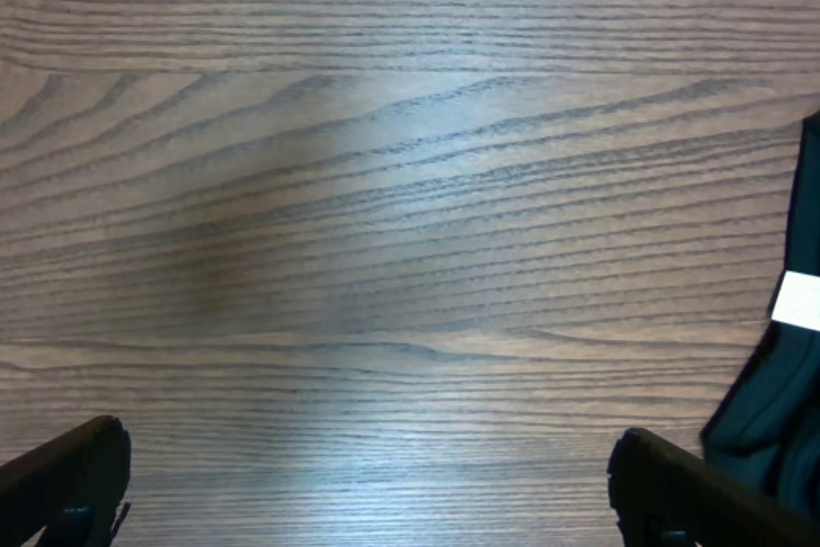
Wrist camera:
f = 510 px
| fingertip distance (the white label at (805, 289)) (centimeters) | 27.5 |
